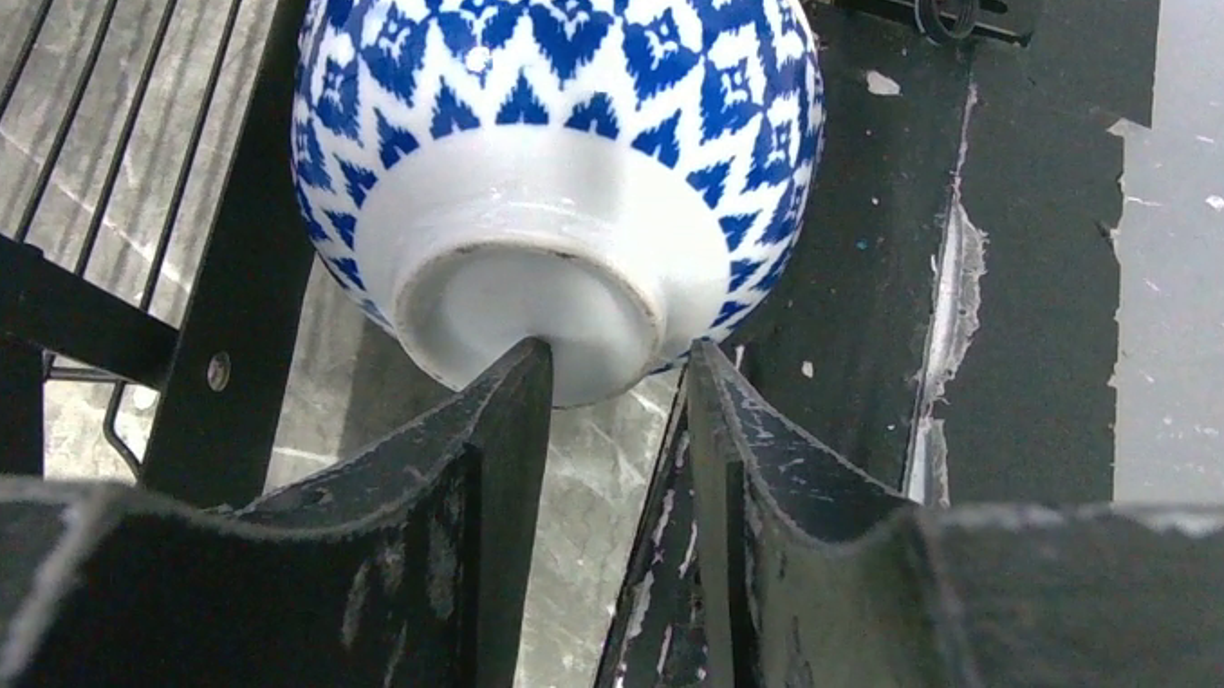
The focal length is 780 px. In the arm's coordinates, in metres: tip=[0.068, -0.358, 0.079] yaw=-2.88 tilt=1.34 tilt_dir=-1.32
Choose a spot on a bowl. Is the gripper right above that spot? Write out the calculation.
Bowl: pixel (558, 127)
Going straight down, the gripper lands at: (617, 350)
Error right in the image ≈ -0.012 m
Error up in the image ≈ 0.023 m
Image right, in the arm's axes = (cos(yaw), sin(yaw)) = (cos(-2.88), sin(-2.88)) = (-0.966, -0.259)
Image up, in the arm's axes = (-sin(yaw), cos(yaw)) = (0.259, -0.966)
Move = error right × image right + error up × image up = -0.012 × (-0.966, -0.259) + 0.023 × (0.259, -0.966) = (0.018, -0.019) m
Goal = tip + move = (0.068, -0.358) + (0.018, -0.019) = (0.086, -0.377) m
Length of the move = √(0.018² + (-0.019)²) = 0.026 m
Lined up (within 0.02 m)? 0.026 ≥ 0.02, so no
